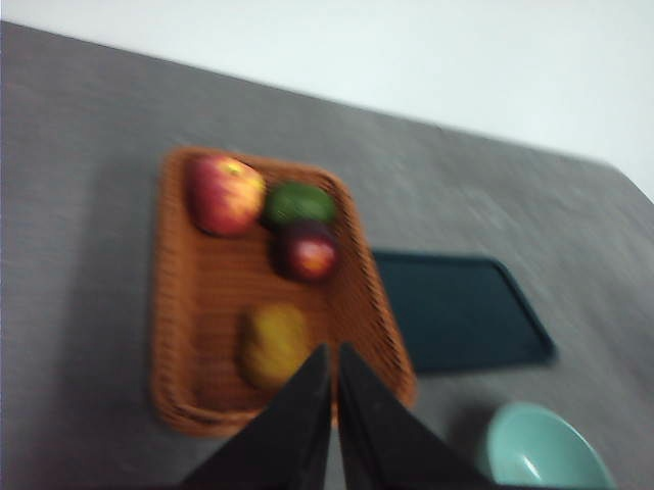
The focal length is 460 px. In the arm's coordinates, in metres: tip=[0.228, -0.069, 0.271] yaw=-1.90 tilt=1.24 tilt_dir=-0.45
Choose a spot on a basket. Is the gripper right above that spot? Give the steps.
Basket: at (184, 305)
Going straight down, the gripper lands: below the picture
Gap right in the picture ≈ -0.055 m
Gap up in the picture ≈ 0.179 m
Picture right, in the arm's axes = (cos(yaw), sin(yaw)) = (cos(-1.90), sin(-1.90)) = (-0.323, -0.946)
Picture up, in the arm's axes = (-sin(yaw), cos(yaw)) = (0.946, -0.323)
Move = gap right * picture right + gap up * picture up = -0.055 * (-0.323, -0.946) + 0.179 * (0.946, -0.323) = (0.187, -0.006) m
New position = tip + move = (0.228, -0.069) + (0.187, -0.006) = (0.415, -0.075) m
Length of the move = sqrt(0.187^2 + (-0.006)^2) = 0.187 m
Lined up (within 0.02 m)? 0.187 >= 0.02, so no
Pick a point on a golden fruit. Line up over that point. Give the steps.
Golden fruit: at (273, 343)
Going straight down, the gripper lands: below the picture
Gap right in the picture ≈ 0.018 m
Gap up in the picture ≈ 0.149 m
Picture right, in the arm's axes = (cos(yaw), sin(yaw)) = (cos(-1.90), sin(-1.90)) = (-0.323, -0.946)
Picture up, in the arm's axes = (-sin(yaw), cos(yaw)) = (0.946, -0.323)
Move = gap right * picture right + gap up * picture up = 0.018 * (-0.323, -0.946) + 0.149 * (0.946, -0.323) = (0.135, -0.065) m
New position = tip + move = (0.228, -0.069) + (0.135, -0.065) = (0.363, -0.134) m
Length of the move = sqrt(0.135^2 + (-0.065)^2) = 0.150 m
Already lined up (within 0.02 m)? 0.150 >= 0.02, so no
